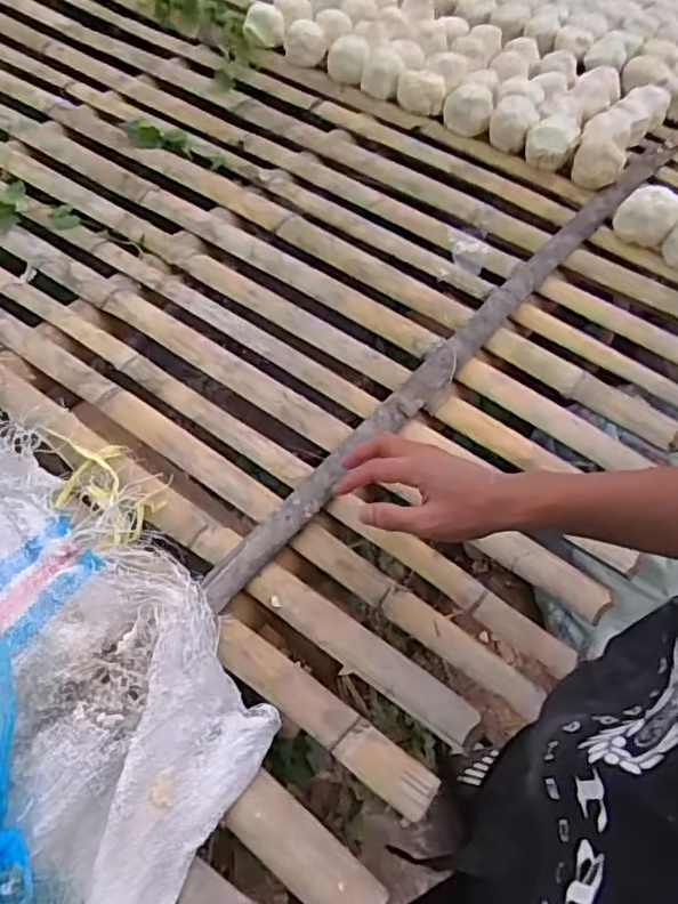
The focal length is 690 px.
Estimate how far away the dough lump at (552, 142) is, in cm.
104.0
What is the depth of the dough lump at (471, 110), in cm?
107.9
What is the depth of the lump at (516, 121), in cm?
106.8
